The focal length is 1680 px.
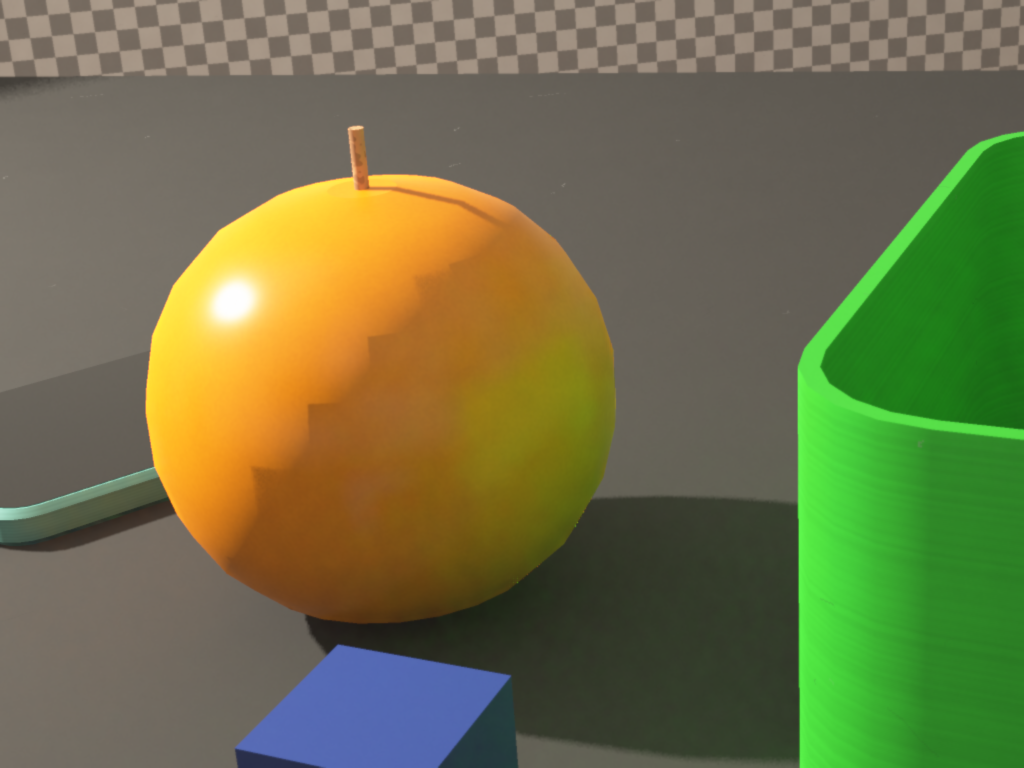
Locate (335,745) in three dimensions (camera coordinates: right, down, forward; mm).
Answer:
(-22, 46, 213)

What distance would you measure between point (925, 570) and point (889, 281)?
5.9 cm

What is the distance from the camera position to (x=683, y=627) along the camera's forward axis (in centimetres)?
28.6

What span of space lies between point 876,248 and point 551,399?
0.23 m

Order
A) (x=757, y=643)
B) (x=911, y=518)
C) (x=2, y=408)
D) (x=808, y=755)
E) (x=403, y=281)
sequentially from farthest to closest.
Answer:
(x=2, y=408) > (x=757, y=643) > (x=403, y=281) > (x=808, y=755) > (x=911, y=518)

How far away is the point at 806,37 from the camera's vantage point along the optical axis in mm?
3397

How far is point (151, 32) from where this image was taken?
320.1 centimetres

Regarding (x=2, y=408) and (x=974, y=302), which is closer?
(x=974, y=302)

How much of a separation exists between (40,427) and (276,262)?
0.419ft

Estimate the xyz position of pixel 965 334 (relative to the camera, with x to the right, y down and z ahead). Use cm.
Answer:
(8.0, -0.9, 29.8)

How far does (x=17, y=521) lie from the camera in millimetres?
330

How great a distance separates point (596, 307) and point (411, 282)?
0.04m

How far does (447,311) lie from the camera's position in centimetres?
25.8

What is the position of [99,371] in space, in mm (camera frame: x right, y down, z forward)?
(-98, -3, 399)

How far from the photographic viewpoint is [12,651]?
0.29 m

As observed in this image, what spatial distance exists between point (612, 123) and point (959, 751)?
45.8cm

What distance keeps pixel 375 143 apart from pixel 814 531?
0.45 m

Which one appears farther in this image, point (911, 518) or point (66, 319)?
point (66, 319)

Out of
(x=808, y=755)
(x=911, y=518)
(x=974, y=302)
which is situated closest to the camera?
(x=911, y=518)

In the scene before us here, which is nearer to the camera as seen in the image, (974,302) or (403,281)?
(403,281)

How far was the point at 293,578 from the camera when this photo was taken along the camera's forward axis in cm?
26.8

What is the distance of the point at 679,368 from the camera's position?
1.304ft

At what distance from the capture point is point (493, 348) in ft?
0.85
